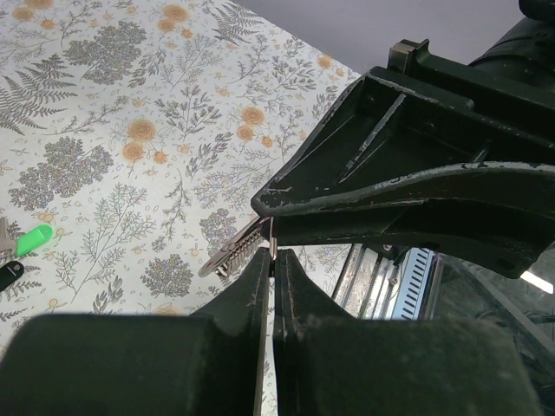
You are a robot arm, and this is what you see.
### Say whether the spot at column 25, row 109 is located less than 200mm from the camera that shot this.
No

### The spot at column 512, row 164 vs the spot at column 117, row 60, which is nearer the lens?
Closer: the spot at column 512, row 164

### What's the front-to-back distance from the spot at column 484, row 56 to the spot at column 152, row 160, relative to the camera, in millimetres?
I'd say 324mm.

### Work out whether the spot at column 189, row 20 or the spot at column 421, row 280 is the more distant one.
The spot at column 189, row 20, it's more distant.

